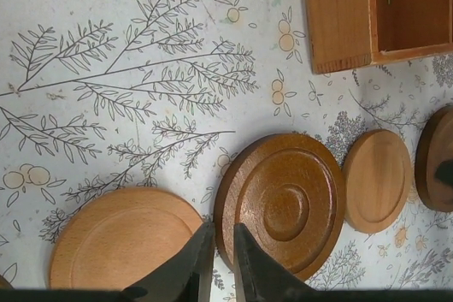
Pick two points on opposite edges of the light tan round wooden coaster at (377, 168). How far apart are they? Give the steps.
Real span ≈ 8.8 cm
Edges: (374, 131), (381, 230)
Apparent span = √((381 − 374)² + (230 − 131)²) = 99 px
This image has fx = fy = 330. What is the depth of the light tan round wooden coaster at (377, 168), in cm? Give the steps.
Distance from the camera = focal length × real span / apparent span = 330 × 8.8 / 99 = 29.3 cm
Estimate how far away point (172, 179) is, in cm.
19.2
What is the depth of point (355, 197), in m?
0.27
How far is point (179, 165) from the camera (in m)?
0.19
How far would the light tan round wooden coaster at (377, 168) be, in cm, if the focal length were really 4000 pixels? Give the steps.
Distance from the camera = focal length × real span / apparent span = 4000 × 8.8 / 99 = 355.6 cm
